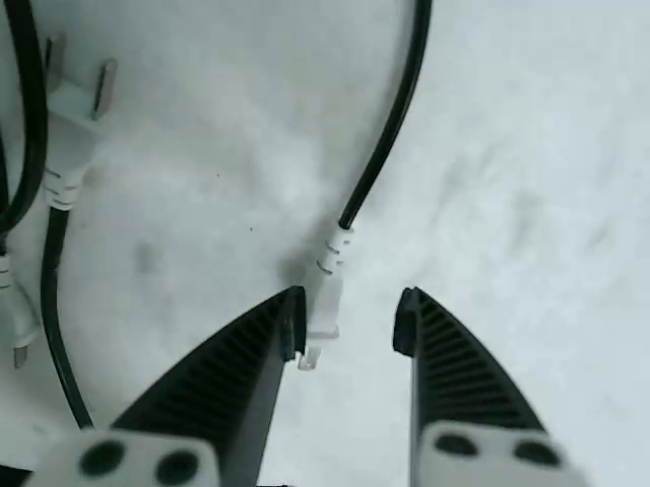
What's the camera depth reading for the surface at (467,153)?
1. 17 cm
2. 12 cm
2
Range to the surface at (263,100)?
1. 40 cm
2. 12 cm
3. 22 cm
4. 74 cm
2
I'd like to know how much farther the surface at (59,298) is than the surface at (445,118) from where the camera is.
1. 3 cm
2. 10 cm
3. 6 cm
3
